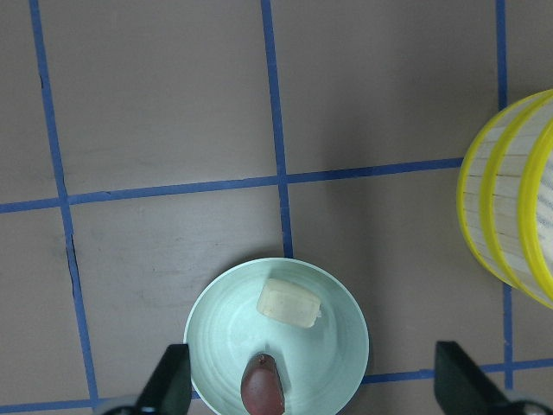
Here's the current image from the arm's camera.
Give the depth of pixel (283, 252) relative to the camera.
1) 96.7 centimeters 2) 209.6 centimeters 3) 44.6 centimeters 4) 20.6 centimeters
3
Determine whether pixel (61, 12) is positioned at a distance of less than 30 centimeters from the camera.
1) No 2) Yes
1
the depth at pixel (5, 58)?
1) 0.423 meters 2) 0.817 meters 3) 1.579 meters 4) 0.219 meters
1
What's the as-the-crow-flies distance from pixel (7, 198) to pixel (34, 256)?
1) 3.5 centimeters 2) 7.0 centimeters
2
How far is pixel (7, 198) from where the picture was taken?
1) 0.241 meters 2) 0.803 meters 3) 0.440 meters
3
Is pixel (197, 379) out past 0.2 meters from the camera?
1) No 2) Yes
2
